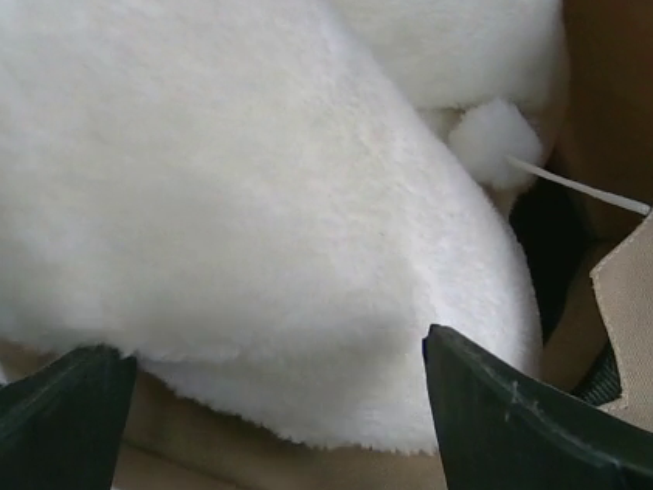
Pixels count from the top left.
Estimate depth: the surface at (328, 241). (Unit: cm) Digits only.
15.2
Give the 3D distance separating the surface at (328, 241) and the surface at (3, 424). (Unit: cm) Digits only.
8.7
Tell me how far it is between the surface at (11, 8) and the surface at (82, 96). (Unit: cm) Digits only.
2.0
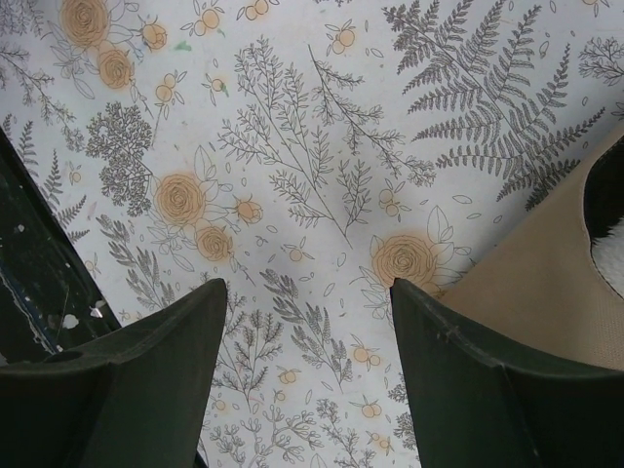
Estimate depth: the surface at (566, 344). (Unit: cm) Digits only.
15.4
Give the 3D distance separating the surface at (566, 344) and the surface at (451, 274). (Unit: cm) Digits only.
11.0
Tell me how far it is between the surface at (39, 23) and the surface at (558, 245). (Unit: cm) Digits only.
37.4
